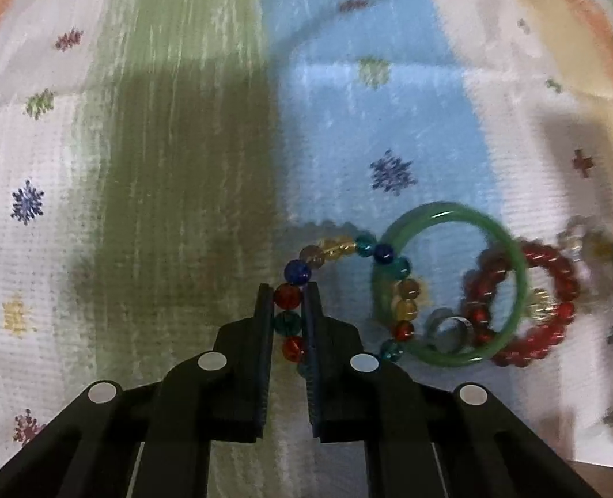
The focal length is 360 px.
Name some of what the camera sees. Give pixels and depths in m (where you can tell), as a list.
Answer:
- green bangle (448, 284)
- multicoloured bead bracelet (340, 247)
- striped cloth (195, 59): 0.165 m

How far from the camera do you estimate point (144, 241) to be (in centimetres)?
14.4

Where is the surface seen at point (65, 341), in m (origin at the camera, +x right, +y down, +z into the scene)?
(-0.107, 0.045, 0.129)

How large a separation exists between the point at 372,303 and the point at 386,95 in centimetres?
10.7

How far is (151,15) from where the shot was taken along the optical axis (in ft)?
0.552

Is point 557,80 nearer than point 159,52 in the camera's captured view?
No

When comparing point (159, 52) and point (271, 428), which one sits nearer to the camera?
point (271, 428)

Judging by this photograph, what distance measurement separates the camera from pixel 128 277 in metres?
0.140

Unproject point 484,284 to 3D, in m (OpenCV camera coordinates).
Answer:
(0.086, 0.019, 0.156)

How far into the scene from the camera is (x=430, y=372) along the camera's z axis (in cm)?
14.8

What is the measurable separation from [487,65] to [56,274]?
27.1cm

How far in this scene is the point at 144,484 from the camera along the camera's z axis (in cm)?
4.4

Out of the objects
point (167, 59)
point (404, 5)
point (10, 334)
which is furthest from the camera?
point (404, 5)

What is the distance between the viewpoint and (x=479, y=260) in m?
0.161

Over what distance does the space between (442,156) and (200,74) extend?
13.4 cm

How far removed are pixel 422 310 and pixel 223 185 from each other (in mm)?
107

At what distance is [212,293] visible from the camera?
14.4 centimetres

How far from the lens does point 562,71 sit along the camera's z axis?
19.3cm
